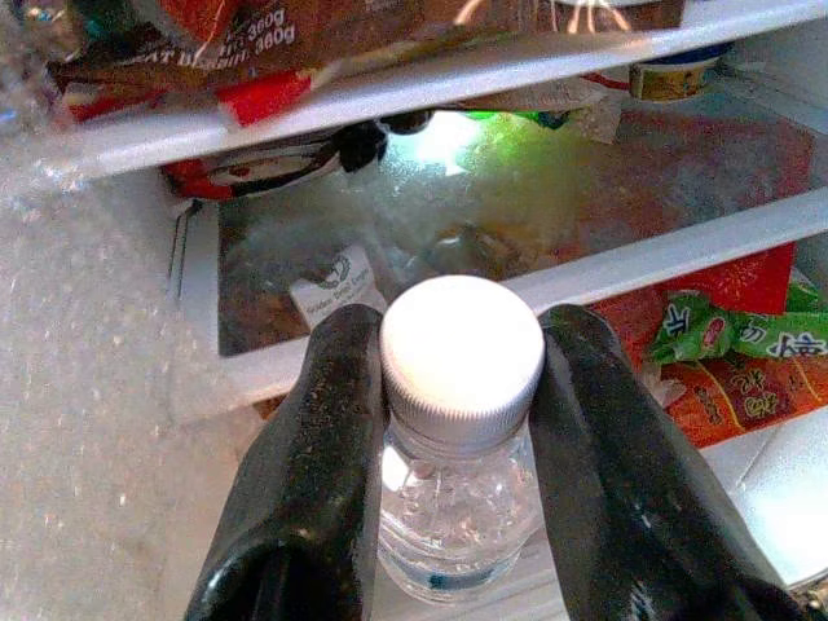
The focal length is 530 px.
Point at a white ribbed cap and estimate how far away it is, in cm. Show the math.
Pixel: (461, 342)
Edges: (461, 276), (461, 452)
Span in pixels = 452 - 276 = 176 px
Physical span: about 3.1 cm
Depth = focal length * physical span / span in pixels = 530 * 3.1 / 176 = 9.3 cm
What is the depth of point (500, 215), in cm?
49.6
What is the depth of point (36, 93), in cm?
18.6
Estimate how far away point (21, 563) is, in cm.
16.9
